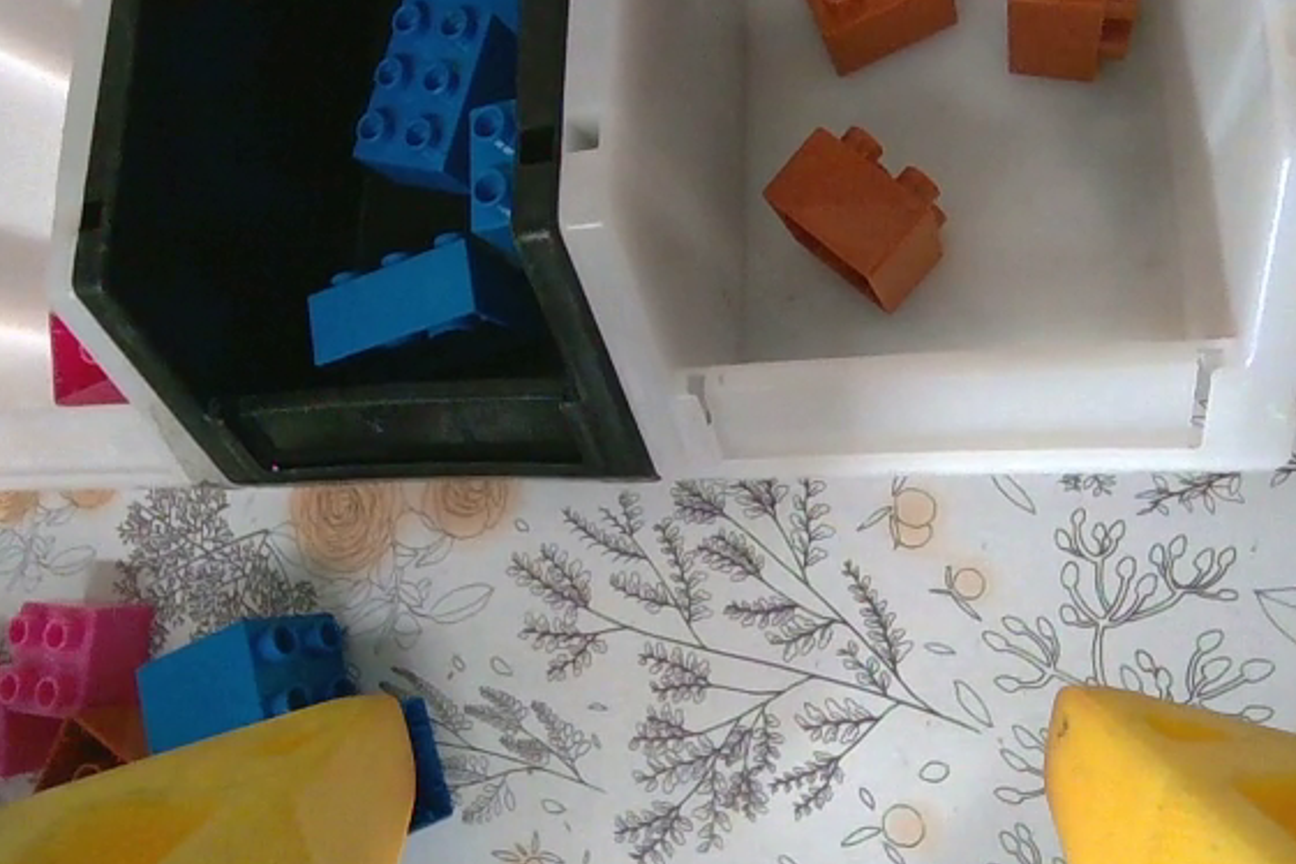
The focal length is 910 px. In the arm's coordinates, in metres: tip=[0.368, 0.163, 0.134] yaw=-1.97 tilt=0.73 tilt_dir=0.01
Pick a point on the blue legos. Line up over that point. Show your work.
Blue legos: at (423, 72)
Spot straight below the gripper: (905, 659)
Gap right in the image: about -0.114 m
Gap up in the image: about 0.154 m
Image right, in the arm's axes = (cos(yaw), sin(yaw)) = (cos(-1.97), sin(-1.97)) = (-0.389, -0.921)
Image up, in the arm's axes = (-sin(yaw), cos(yaw)) = (0.921, -0.389)
Move = gap right * image right + gap up * image up = -0.114 * (-0.389, -0.921) + 0.154 * (0.921, -0.389) = (0.186, 0.045) m
New position = tip + move = (0.368, 0.163) + (0.186, 0.045) = (0.554, 0.208) m
Length of the move = sqrt(0.186^2 + 0.045^2) = 0.191 m
Lined up before moving (within 0.02 m)? 0.191 >= 0.02, so no
